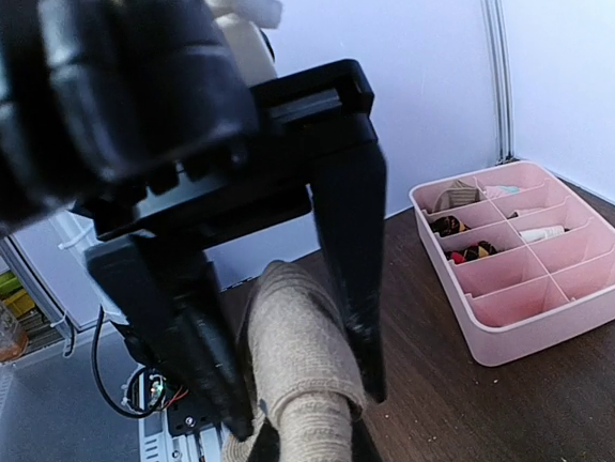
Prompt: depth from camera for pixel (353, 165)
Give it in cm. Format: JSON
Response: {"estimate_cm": 9.4}

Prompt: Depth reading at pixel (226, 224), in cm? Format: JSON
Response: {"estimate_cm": 13.4}

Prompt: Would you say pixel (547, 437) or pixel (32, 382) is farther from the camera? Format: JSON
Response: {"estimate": "pixel (32, 382)"}

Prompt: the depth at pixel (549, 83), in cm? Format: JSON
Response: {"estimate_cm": 55.6}

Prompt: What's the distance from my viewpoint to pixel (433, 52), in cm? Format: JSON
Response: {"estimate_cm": 60.0}

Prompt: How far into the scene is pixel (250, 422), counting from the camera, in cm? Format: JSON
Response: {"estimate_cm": 11.7}

